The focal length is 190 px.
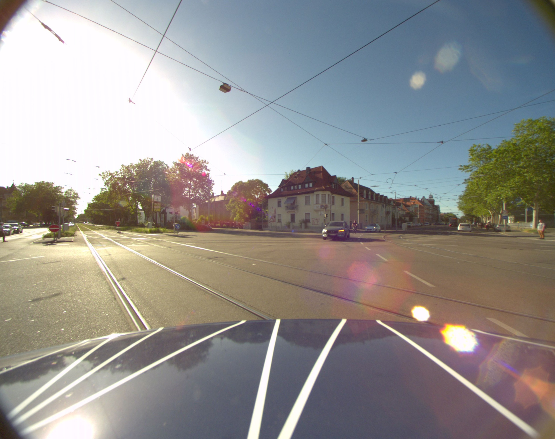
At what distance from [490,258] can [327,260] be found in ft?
24.7

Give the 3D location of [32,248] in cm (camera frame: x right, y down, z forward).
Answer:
(-1609, 173, 1273)

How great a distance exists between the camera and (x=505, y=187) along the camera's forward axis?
94.0 ft

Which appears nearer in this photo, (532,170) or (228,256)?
(228,256)

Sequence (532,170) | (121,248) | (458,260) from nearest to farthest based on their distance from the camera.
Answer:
(458,260) → (121,248) → (532,170)

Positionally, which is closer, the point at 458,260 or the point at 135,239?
the point at 458,260

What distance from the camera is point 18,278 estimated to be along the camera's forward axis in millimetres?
5864

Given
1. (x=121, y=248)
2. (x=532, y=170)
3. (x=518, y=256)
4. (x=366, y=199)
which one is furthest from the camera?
(x=366, y=199)

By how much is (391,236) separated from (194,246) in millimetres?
22434

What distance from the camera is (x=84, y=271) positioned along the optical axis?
664cm

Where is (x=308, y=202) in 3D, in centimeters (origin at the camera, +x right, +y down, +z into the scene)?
(578, -372, 3788)

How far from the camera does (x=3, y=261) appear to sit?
8447 millimetres

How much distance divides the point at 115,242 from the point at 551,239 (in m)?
41.6

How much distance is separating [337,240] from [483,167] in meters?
35.0

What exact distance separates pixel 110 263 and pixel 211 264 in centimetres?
410

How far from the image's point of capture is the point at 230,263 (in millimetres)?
7894

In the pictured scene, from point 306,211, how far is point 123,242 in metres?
28.8

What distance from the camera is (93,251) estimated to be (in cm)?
1119

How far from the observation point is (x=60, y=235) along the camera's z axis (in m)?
19.0

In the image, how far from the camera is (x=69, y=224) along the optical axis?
25.8m

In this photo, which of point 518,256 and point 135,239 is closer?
point 518,256

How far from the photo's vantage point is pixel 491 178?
3537 centimetres

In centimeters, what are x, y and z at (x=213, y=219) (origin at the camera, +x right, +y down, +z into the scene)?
(-2191, -86, 6555)
